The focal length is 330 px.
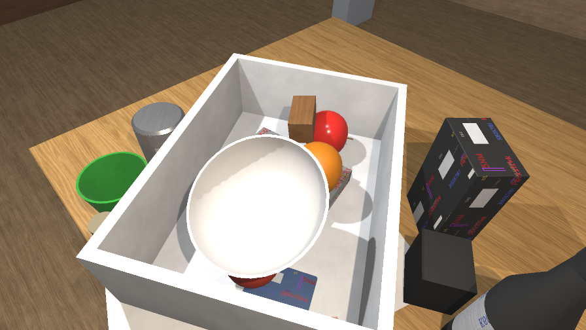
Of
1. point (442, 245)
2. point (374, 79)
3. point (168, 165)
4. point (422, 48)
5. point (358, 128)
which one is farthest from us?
point (422, 48)

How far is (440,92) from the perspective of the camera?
2.393 feet

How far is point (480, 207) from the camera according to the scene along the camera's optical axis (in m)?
0.390

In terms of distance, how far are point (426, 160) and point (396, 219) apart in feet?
0.474

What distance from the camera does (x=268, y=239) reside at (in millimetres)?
372

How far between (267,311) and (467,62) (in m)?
2.716

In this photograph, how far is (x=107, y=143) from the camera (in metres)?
0.582

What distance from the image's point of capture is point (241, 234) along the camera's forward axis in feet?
1.252

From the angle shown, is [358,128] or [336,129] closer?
[336,129]

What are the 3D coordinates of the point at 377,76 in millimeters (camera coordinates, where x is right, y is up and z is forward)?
(196, 206, 763)

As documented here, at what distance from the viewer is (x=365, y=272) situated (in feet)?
1.412

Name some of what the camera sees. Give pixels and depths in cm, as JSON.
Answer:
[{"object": "block", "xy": [302, 118], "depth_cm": 47.2}, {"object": "bowl", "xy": [258, 206], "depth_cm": 39.2}, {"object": "box", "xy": [465, 178], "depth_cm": 36.7}]

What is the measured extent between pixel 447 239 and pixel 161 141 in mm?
396

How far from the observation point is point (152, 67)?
2.257 m

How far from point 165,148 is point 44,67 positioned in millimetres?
2427

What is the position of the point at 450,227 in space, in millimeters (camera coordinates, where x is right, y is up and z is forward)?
(203, -80, 422)

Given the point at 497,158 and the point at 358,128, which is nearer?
the point at 497,158

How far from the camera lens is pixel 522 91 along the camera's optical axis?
2.241 metres
